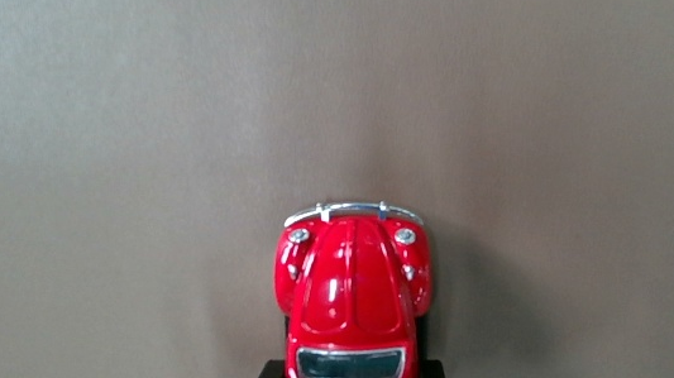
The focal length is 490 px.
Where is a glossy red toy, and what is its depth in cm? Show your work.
Location: (352, 259)
Opposite edges: (288, 353), (417, 349)
Size in the image = √((417 − 288)² + (353 − 349)²) = 129 px
Actual size ≈ 3.5 cm
Distance = focal length × actual size ÷ size in the image = 490 × 3.5 ÷ 129 = 13.3 cm
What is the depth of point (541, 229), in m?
0.154
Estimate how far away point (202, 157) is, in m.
0.149
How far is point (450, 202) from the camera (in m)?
0.152
